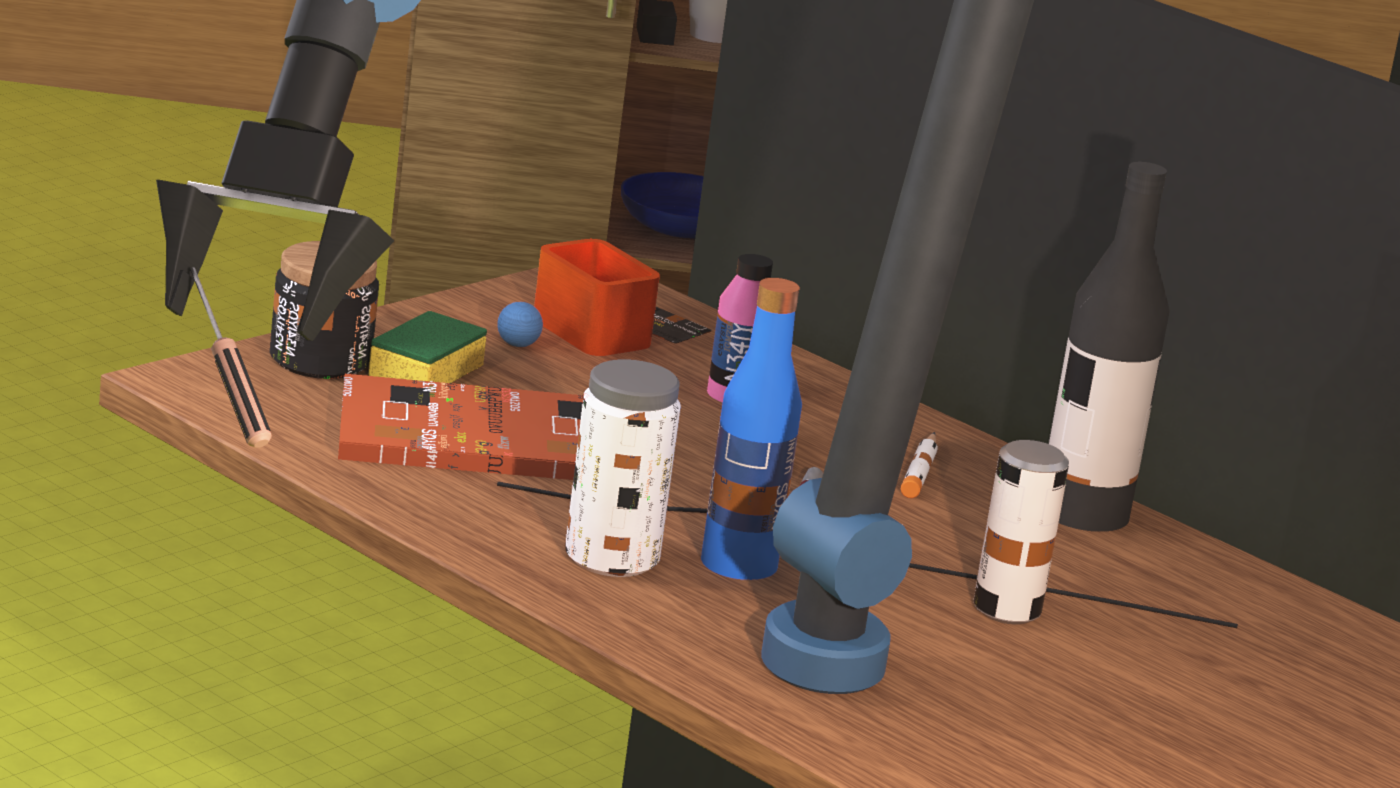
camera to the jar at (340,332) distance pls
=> 2.84 m
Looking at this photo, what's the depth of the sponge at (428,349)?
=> 2.86 m
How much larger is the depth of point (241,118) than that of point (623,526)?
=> 2.92 m
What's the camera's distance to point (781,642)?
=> 2.45 m
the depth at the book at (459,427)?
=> 2.77 m
